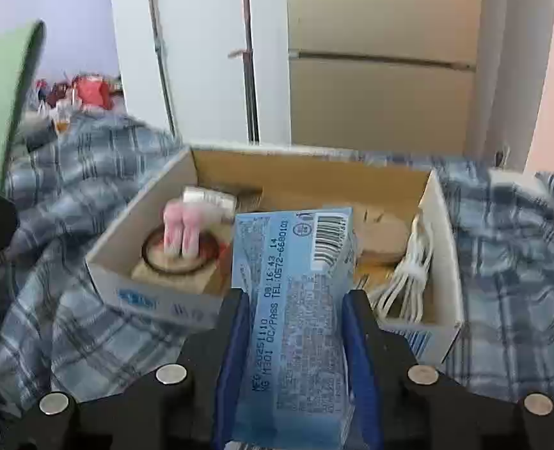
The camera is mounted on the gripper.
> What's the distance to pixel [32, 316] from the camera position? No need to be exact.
Approximately 24 centimeters.
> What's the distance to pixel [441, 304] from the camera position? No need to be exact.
Approximately 24 centimeters.
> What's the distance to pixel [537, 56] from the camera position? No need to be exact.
Approximately 96 centimeters.
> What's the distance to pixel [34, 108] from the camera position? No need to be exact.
Approximately 245 centimeters.
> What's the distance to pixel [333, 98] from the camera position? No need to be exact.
Approximately 105 centimeters.
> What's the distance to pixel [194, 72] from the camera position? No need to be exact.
Approximately 163 centimeters.
